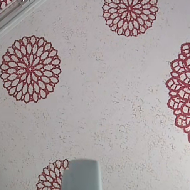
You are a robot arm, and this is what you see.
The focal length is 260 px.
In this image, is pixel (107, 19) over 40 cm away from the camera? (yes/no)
Yes.
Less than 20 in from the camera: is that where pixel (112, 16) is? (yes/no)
No.
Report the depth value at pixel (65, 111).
Looks like 82.1 cm.
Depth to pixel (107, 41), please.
Approximately 83.7 cm.
